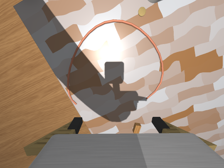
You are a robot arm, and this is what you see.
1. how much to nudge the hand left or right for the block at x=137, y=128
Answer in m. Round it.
0.09m to the right
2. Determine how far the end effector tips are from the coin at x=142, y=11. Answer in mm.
~279mm
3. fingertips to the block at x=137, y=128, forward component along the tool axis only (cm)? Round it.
~19cm
